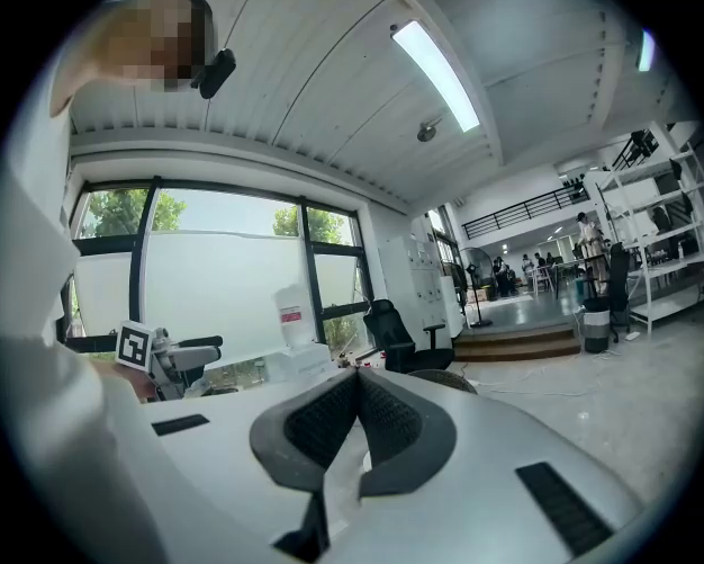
Query: The surface at (222, 171) — depth?
Result: I'd estimate 1.31 metres.
Query: depth from camera for the surface at (384, 294)
Result: About 2.35 metres from the camera.
Query: What's the length of the vector from the surface at (453, 332) to the surface at (200, 277)?
Result: Roughly 3.38 metres in a straight line.
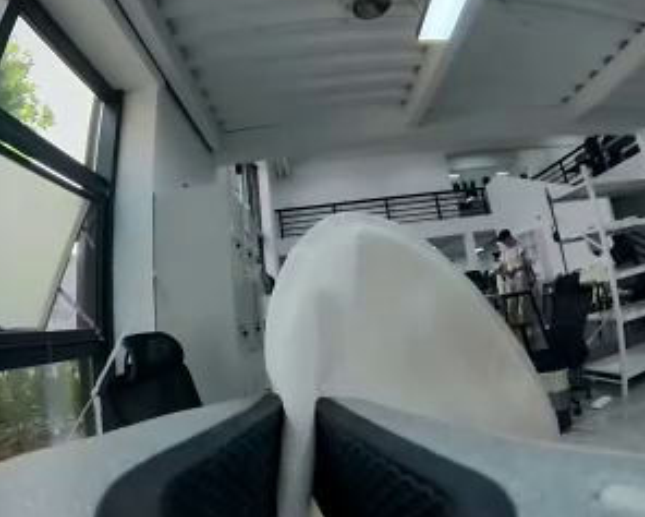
Query: The surface at (175, 173) — depth?
Result: I'd estimate 2.02 metres.
Query: depth from camera for the surface at (110, 203)
Result: About 1.63 metres from the camera.
Query: What's the length of the vector from the surface at (53, 64) to the surface at (51, 162)?
Result: Roughly 0.56 metres in a straight line.
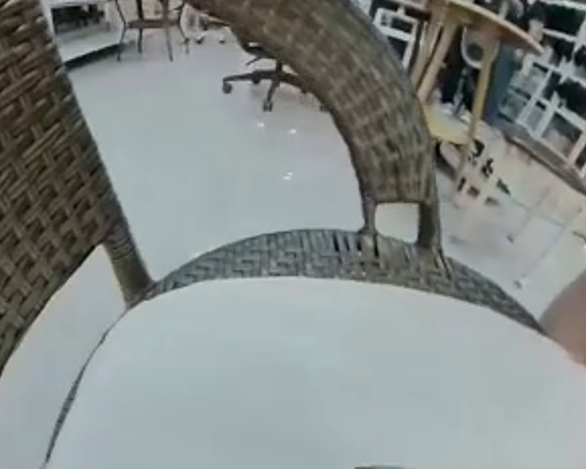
Query: The surface at (238, 185) — depth?
Result: I'd estimate 1.14 metres.
Query: depth from camera for the surface at (199, 126)
Result: About 1.51 metres from the camera.
Query: What's the length of the vector from the surface at (436, 130) to the surface at (410, 248)?
Result: Roughly 1.09 metres in a straight line.
